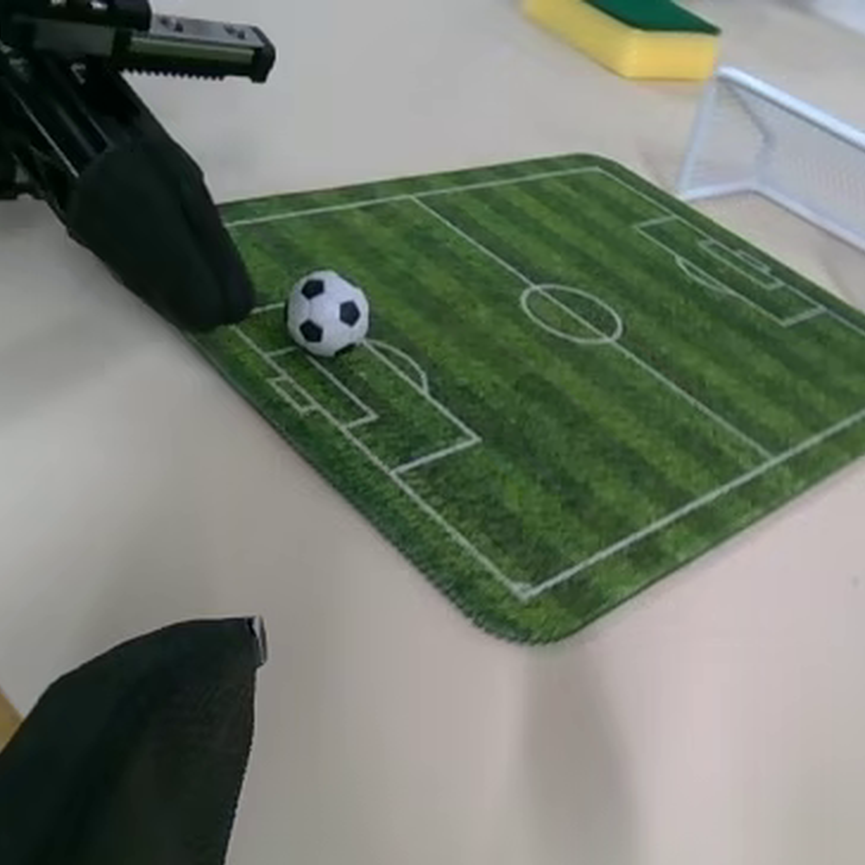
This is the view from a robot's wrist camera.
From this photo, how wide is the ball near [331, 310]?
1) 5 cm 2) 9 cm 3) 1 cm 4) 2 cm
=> 4
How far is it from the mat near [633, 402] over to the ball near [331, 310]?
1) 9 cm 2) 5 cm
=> 1
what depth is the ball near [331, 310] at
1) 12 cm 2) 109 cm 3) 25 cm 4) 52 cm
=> 3
